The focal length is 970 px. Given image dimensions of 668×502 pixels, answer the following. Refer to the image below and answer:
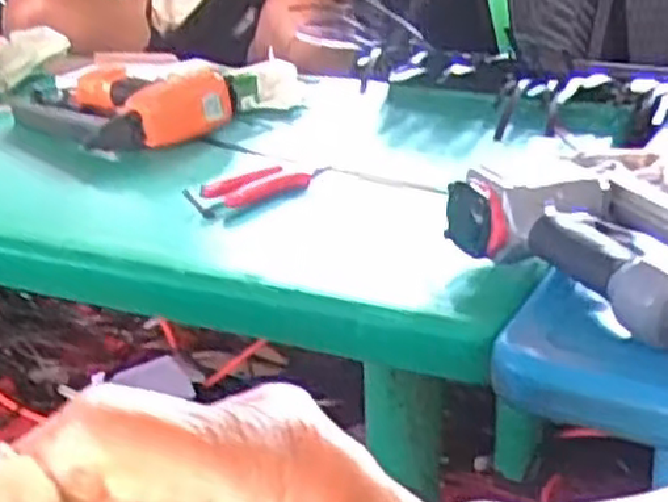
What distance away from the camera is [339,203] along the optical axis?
2.897ft

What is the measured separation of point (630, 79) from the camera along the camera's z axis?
3.527ft

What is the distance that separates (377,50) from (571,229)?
0.615 metres

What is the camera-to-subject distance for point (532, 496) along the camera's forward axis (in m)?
1.232

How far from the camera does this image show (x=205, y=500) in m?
0.177

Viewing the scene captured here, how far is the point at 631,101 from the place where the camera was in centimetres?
107.8

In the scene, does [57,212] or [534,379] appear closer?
[534,379]

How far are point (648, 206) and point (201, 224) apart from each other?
0.361 meters

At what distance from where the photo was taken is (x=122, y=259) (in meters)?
0.757

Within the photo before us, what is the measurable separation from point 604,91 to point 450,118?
0.597ft

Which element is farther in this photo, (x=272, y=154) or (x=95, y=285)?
(x=272, y=154)

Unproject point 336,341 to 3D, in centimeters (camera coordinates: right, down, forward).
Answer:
(0.2, 6.3, 67.8)

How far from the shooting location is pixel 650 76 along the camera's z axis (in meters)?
1.055

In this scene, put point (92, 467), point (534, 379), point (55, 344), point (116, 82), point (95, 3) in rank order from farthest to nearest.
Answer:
point (95, 3) > point (55, 344) > point (116, 82) > point (534, 379) > point (92, 467)

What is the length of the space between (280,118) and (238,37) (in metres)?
0.962

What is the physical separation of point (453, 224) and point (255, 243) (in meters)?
0.173

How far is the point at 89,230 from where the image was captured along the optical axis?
790 mm

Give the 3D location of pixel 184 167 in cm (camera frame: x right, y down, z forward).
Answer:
(-15.0, -8.4, 97.9)

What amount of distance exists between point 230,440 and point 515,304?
1.617 ft

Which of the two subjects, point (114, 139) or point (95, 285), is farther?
point (114, 139)

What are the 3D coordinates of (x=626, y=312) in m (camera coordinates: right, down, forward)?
(0.179, 0.037, 0.586)

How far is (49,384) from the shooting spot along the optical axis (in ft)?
5.234

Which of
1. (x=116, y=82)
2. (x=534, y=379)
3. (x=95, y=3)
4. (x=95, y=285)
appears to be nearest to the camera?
(x=534, y=379)
